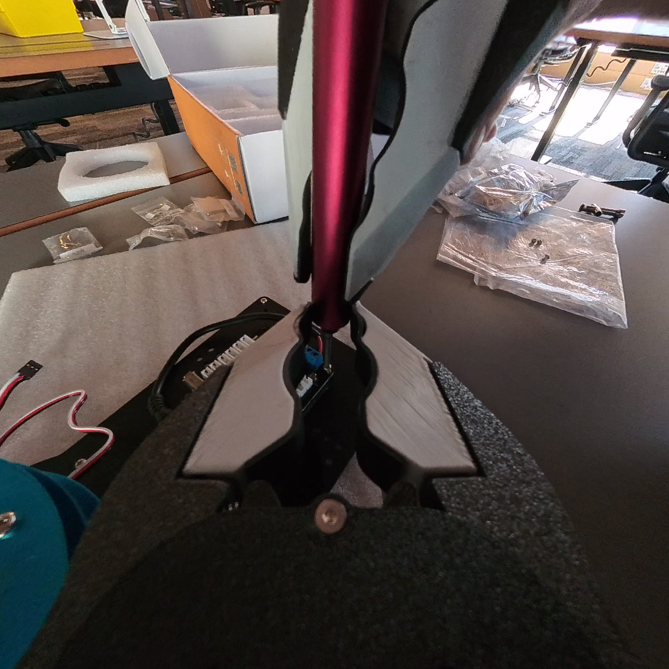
range to the surface at (38, 412) - 18 cm
which farther the surface at (388, 433) vs the open orange-and-white box located at (224, 127) - the open orange-and-white box located at (224, 127)
extra depth of the surface at (620, 484) over the red screwdriver located at (338, 174) - 7 cm
the small circuit board located at (315, 380) depth (from camera) - 17 cm
the open orange-and-white box located at (224, 127) to the surface at (388, 433) dist - 32 cm
the blue terminal block located at (313, 356) depth estimate - 17 cm
